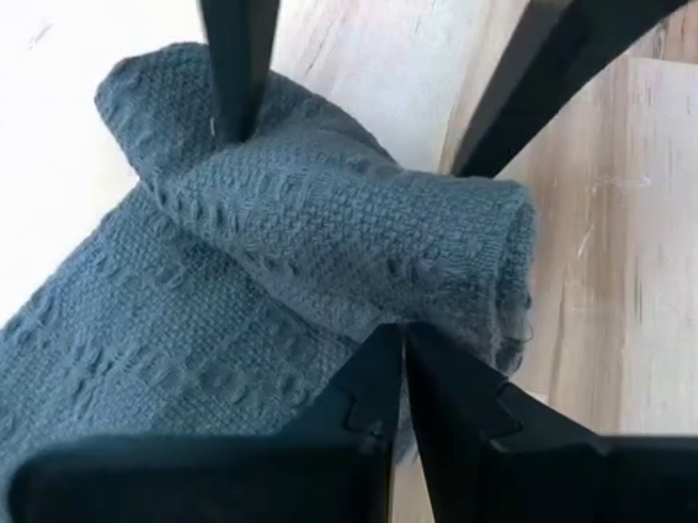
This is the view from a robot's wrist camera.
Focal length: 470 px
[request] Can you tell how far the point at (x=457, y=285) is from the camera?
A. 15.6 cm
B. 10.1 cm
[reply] B. 10.1 cm
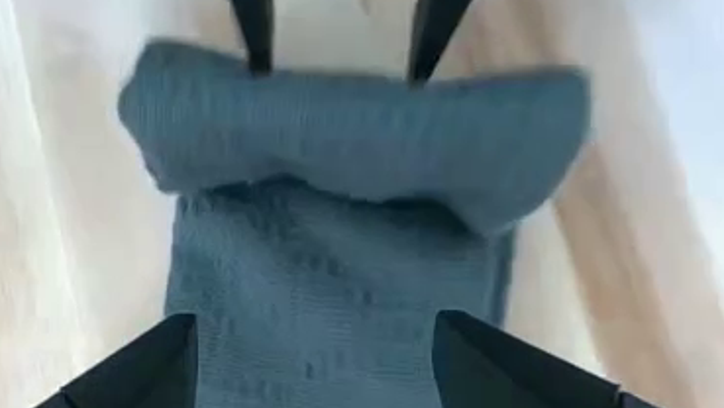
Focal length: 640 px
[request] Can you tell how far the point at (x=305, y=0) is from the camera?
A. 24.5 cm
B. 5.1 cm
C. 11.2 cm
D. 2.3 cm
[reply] A. 24.5 cm
